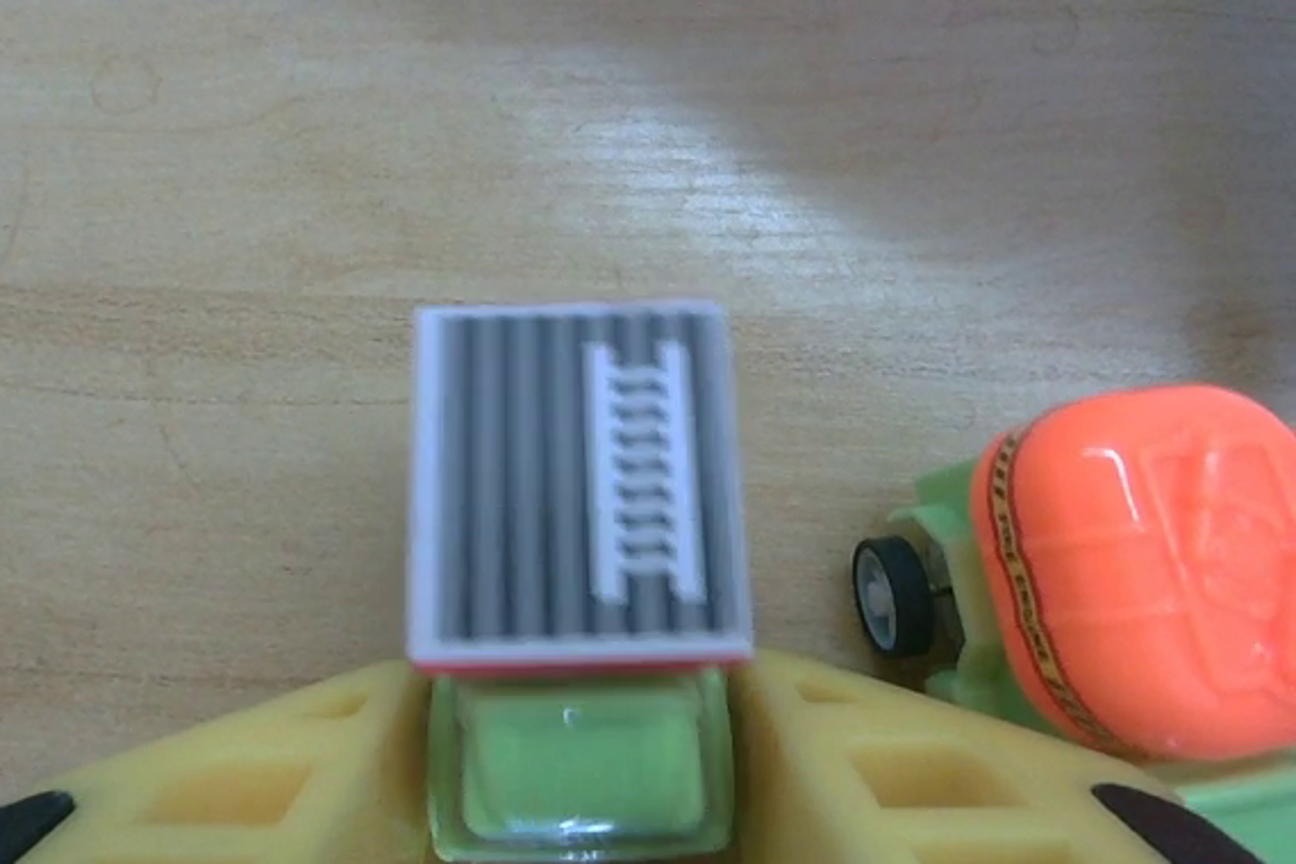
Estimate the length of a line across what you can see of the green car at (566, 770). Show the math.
Real size ≈ 2.7 cm
Opposite edges: (427, 776), (734, 763)
Size in the image = √((734 - 427)² + (776 - 763)²) = 307 px
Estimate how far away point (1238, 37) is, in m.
0.123
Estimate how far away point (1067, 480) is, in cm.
7.2
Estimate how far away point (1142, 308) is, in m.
0.112
